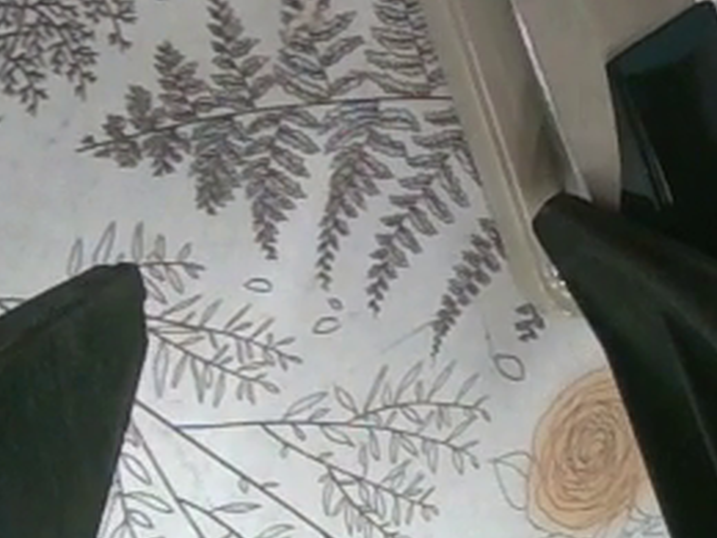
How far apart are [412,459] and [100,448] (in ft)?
0.37

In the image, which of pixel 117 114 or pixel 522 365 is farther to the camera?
pixel 522 365

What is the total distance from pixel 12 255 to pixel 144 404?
3.6 cm

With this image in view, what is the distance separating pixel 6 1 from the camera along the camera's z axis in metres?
0.18

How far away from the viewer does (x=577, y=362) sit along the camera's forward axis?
260 mm

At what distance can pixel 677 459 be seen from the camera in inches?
8.20

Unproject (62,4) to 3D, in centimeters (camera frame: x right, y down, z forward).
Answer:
(-4.5, -4.1, 18.6)

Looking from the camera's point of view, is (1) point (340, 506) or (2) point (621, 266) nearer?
(2) point (621, 266)

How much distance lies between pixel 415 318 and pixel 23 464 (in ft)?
0.41

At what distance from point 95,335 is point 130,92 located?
0.225 ft

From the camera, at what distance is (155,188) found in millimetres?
202

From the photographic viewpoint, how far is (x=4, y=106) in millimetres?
187

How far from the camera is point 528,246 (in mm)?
234

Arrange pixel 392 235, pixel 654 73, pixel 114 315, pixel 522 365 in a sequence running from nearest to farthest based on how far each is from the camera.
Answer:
pixel 114 315 < pixel 654 73 < pixel 392 235 < pixel 522 365

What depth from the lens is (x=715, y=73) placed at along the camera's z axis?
19.5 cm

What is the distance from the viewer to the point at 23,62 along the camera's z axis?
18.6cm

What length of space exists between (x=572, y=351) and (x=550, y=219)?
0.05m

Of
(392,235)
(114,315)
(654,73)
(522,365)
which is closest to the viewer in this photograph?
(114,315)

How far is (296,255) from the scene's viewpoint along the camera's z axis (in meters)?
0.22

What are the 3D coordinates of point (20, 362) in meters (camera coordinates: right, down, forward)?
(-0.031, 0.008, 0.117)

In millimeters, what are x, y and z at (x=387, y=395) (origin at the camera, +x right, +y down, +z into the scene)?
(6, 24, 237)

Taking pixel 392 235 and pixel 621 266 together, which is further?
pixel 392 235

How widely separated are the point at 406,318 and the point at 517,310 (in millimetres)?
27
